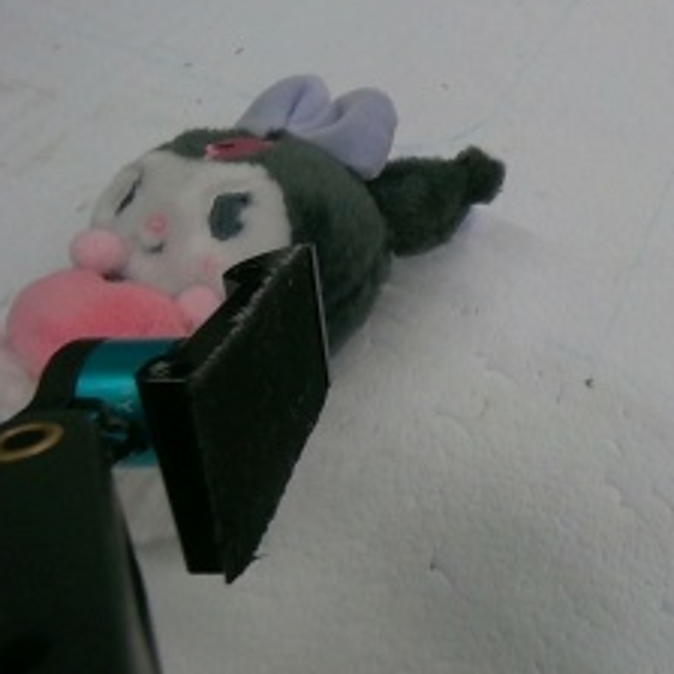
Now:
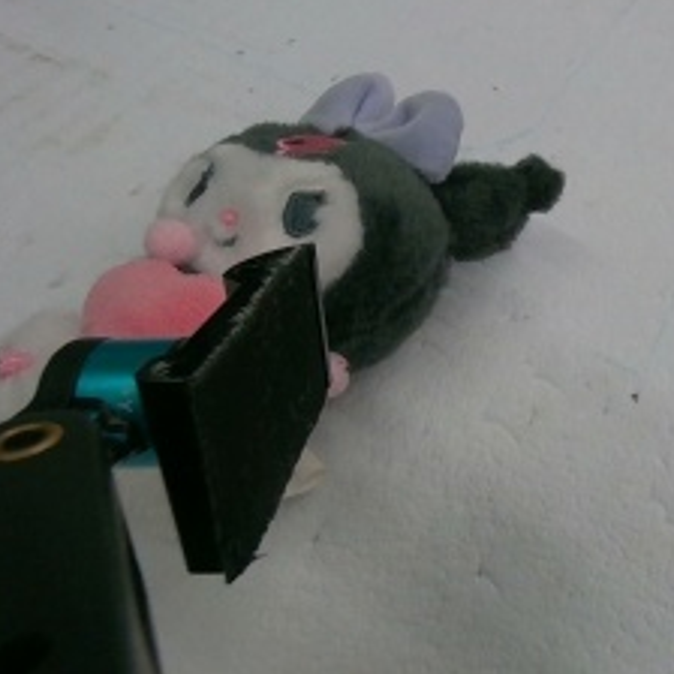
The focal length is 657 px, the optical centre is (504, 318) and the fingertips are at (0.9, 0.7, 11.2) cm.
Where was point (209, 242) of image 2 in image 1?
[137, 249]
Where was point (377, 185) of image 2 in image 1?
[304, 183]
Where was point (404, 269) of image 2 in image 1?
[336, 266]
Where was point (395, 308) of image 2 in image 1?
[331, 306]
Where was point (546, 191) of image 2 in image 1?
[485, 182]
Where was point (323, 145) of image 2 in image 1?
[253, 148]
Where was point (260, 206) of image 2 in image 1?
[186, 211]
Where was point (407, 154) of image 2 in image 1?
[339, 153]
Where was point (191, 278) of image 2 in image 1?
[116, 285]
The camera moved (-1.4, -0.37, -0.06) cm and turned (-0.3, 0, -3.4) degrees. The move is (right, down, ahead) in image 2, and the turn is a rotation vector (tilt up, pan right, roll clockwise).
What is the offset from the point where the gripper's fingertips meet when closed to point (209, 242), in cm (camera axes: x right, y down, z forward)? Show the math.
Same point in image 1: (137, 249)
Lens distortion: small
Corrected for the turn = (137, 249) rotated by (0.3, 0, 3.4) degrees = (142, 224)
Shift in x = 142 - 209 = -67 px
Pixels from centre = 142 - 504 = -362 px
Depth = (focal length * move right - pixels from centre * move ahead) / shift = (657 * (-1.4) - (-362) * (-0.06)) / (-67) = (-919.8 - 21.72) / (-67) = -941.52 / (-67) = 14.1 cm
Right of the camera = (x - centre x) * depth / focal length = (209 - 504) * 14.1 / 657 = -6.3 cm
Down from the camera = (y - centre y) * depth / focal length = (242 - 318) * 14.1 / 657 = -1.6 cm
From the fingertips = (right, down, depth) - fingertips = (-6.3, -1.6, 14.1) - (0.9, 0.7, 11.2) = (-7.2, -2.3, 2.9) cm
Is that point where the fingertips would close? no
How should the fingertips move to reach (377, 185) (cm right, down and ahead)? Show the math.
Same point in image 1: (304, 183)
Lens distortion: small
Corrected for the turn = (304, 183) rotated by (0.3, 0, 3.4) degrees = (312, 168)
Shift in x = 312 - 377 = -65 px
Pixels from centre = 312 - 504 = -192 px
Depth = (focal length * move right - pixels from centre * move ahead) / shift = (657 * (-1.4) - (-192) * (-0.06)) / (-65) = (-919.8 - 11.52) / (-65) = -931.32 / (-65) = 14.3 cm
Right of the camera = (x - centre x) * depth / focal length = (377 - 504) * 14.3 / 657 = -2.8 cm
Down from the camera = (y - centre y) * depth / focal length = (185 - 318) * 14.3 / 657 = -2.9 cm
From the fingertips = (right, down, depth) - fingertips = (-2.8, -2.9, 14.3) - (0.9, 0.7, 11.2) = (-3.7, -3.6, 3.1) cm
Is that point where the fingertips would close? no
